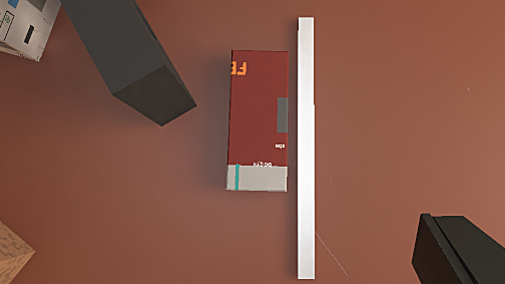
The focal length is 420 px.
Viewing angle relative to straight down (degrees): 6 deg
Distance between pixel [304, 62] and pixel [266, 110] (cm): 4.0 centimeters
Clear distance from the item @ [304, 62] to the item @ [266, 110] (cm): 0.6 centimeters
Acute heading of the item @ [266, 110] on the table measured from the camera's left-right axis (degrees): 88 deg
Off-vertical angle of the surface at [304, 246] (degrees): 90 deg
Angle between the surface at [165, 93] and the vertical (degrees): 0 deg
